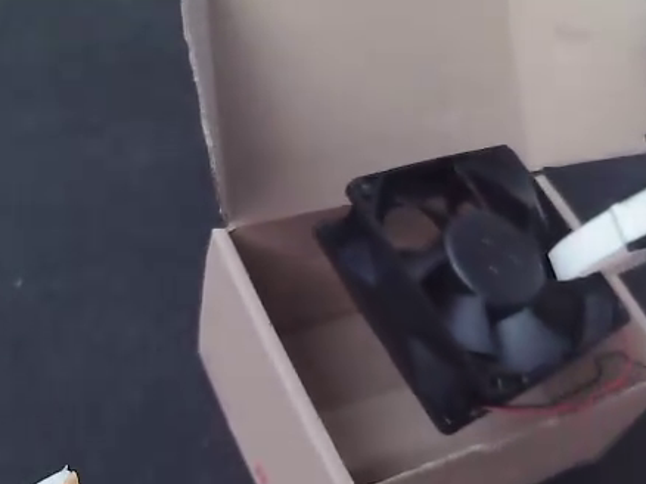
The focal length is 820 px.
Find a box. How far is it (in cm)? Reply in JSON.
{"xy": [328, 89], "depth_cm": 33.2}
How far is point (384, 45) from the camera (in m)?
0.340
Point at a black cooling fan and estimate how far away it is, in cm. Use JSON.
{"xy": [481, 353], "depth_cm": 28.1}
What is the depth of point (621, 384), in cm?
35.1
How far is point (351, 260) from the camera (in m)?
0.289
